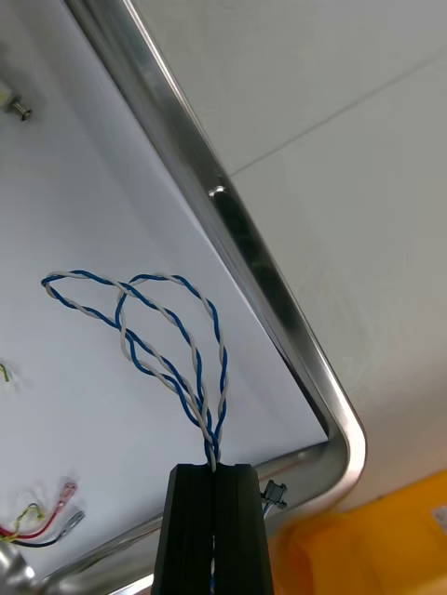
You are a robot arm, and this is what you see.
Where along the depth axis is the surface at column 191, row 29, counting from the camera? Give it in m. 0.17m
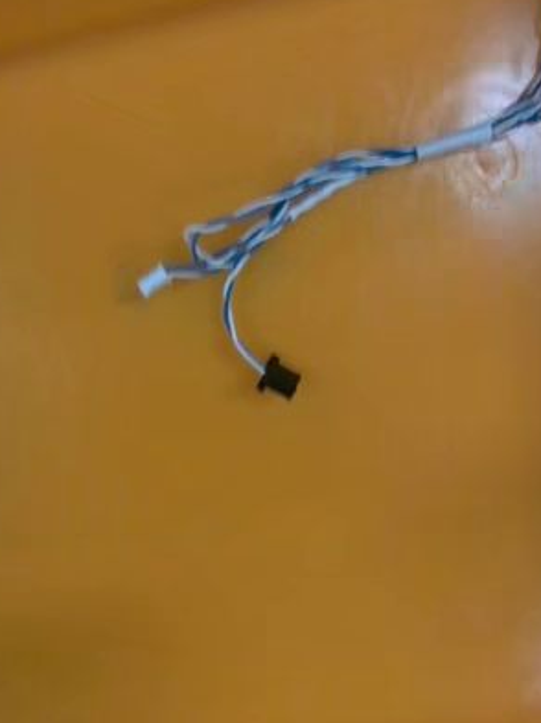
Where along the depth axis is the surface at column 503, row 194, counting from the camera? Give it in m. 0.21m
